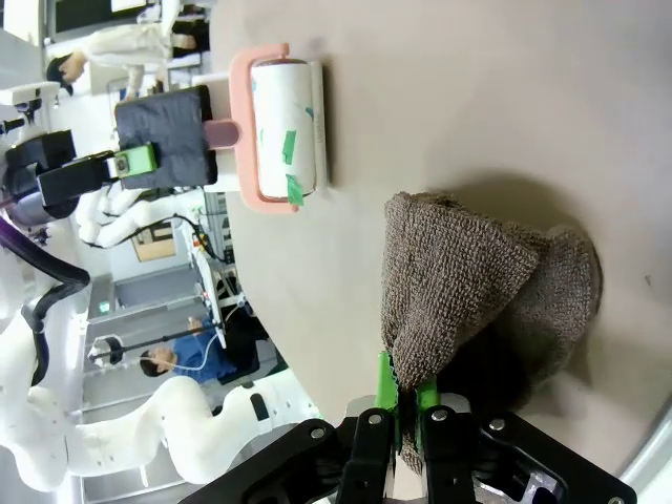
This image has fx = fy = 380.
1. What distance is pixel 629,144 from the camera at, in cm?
Its depth is about 9.9 centimeters.
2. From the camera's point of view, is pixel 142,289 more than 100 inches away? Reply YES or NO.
YES.
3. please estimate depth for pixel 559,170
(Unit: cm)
Estimated at 13.1 centimeters.
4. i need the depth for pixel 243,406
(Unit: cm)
It's about 69.4 centimeters away.
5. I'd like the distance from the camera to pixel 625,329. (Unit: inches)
Around 4.5 inches.
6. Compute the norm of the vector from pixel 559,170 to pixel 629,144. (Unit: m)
Close to 0.034 meters.
